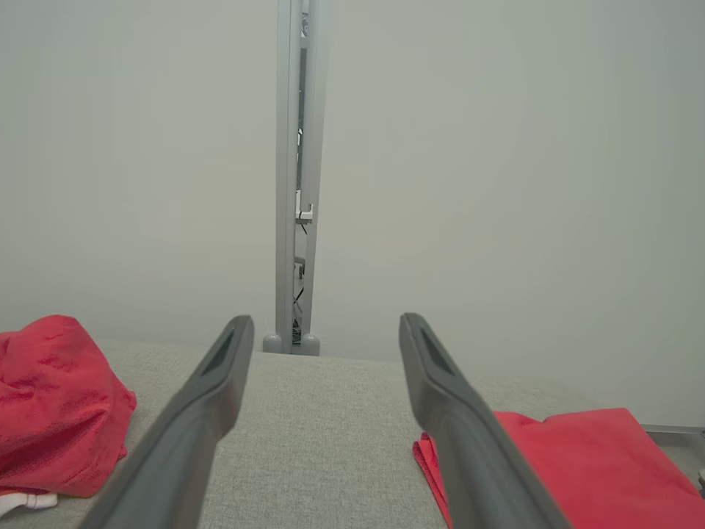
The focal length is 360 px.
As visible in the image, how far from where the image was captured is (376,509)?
0.743ft

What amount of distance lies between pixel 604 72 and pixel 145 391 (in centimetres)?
76.6

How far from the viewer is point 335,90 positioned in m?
0.59

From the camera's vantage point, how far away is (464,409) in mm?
72

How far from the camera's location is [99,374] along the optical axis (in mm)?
235

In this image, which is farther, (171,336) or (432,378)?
(171,336)

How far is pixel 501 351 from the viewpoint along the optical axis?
2.436 feet

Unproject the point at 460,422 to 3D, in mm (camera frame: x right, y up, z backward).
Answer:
(21, -31, -70)

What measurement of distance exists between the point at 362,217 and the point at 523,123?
29.3cm

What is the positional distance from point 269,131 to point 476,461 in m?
0.61

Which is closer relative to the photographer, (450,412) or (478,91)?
(450,412)

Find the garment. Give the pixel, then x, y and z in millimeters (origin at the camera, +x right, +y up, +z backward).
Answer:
[35,397], at (-194, -81, -198)

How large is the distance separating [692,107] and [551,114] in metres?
0.23

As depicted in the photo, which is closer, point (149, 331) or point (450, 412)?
point (450, 412)

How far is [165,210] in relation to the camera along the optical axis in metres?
0.62

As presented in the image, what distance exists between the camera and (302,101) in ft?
1.97

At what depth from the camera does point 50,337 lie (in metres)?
0.22

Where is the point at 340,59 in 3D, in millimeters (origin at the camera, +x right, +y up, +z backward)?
(-20, 314, -580)

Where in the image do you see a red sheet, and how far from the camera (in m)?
(587,455), 0.270 m
